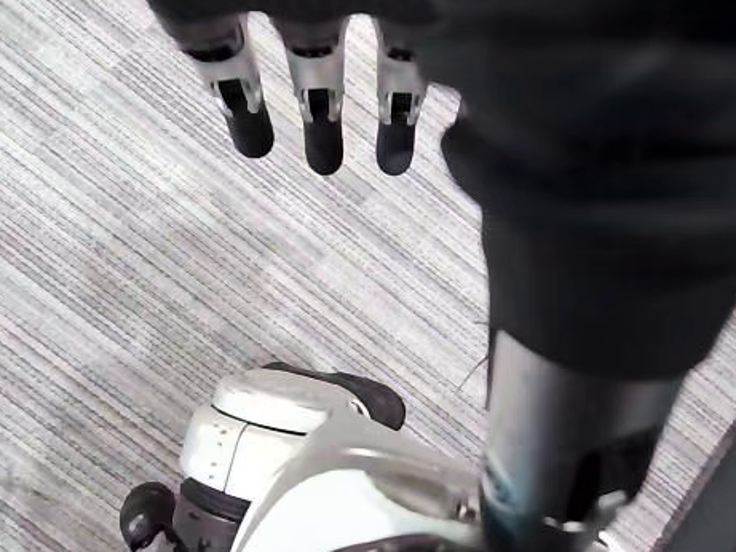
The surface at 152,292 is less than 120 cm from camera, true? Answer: yes
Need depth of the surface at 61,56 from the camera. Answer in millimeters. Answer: 586 mm
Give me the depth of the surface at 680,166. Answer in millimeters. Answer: 57 mm
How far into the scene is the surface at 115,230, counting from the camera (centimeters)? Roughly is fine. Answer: 58 cm
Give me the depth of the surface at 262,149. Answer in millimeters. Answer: 189 mm
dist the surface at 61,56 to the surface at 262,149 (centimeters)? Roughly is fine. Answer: 55 cm
